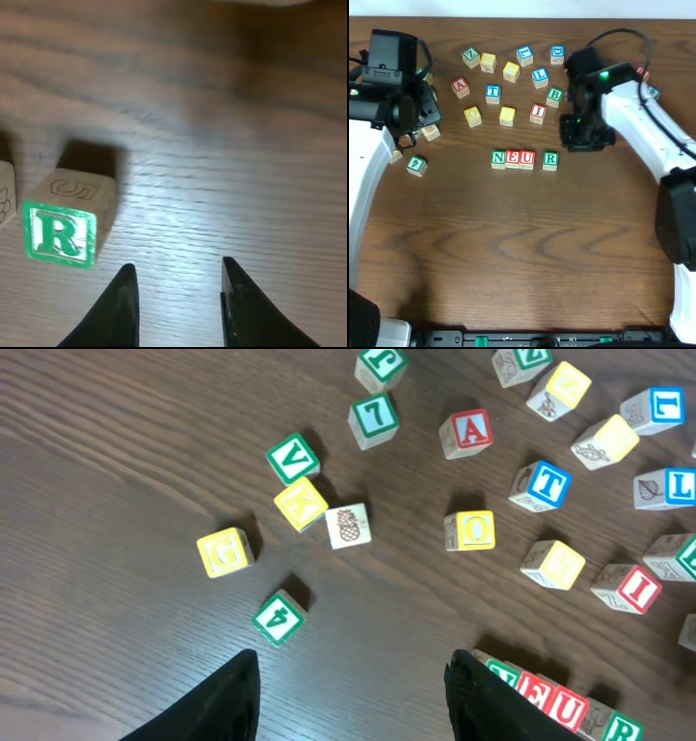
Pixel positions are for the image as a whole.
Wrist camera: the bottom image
**Tell me the distance from the camera to the pineapple block at (348,527).**
Depth: 26.6 centimeters.

**How wide is the pineapple block at (348,527), for grasping purposes?**
Something like 3.1 centimeters.

